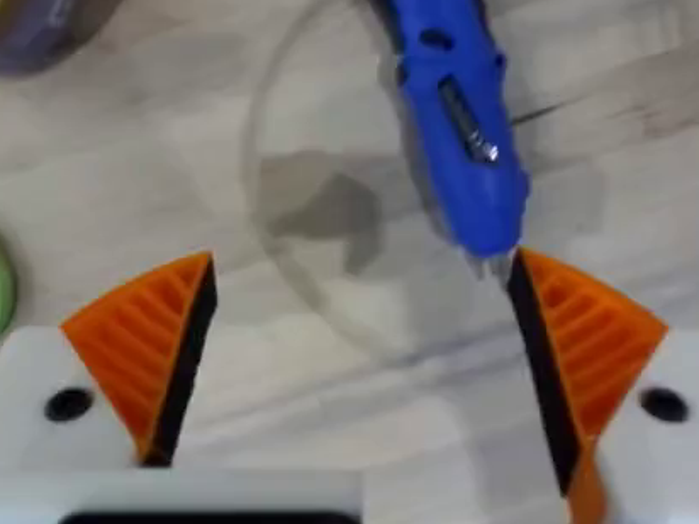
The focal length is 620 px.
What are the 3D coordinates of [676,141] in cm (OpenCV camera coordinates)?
(18.8, -6.9, 35.4)

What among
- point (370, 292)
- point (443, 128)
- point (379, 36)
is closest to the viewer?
point (443, 128)

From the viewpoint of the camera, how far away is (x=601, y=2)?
337 mm

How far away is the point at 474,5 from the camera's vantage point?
0.304m

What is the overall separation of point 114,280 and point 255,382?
10.5cm

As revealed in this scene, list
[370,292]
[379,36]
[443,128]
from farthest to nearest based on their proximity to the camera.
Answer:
[370,292]
[379,36]
[443,128]

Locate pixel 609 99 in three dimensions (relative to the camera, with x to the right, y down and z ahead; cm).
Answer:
(14.8, -9.3, 34.9)

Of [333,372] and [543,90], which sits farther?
[333,372]

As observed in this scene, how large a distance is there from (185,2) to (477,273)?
0.227m

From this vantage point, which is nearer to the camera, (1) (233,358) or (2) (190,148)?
(2) (190,148)

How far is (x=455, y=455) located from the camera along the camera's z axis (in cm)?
39.9

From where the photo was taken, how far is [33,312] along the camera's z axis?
37.7 centimetres

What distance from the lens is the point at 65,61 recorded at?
344mm

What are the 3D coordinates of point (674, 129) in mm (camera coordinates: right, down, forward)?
(186, -76, 353)

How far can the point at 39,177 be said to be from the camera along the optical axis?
0.358 metres

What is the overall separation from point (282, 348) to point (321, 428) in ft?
0.190

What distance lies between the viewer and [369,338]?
381mm

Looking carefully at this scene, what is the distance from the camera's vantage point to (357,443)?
39.7 cm

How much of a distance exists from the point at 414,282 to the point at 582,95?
0.470 feet

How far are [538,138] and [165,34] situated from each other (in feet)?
0.715

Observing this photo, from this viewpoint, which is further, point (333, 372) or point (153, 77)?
point (333, 372)

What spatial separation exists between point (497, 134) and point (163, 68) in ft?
0.615

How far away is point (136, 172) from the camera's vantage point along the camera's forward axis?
35.8 centimetres
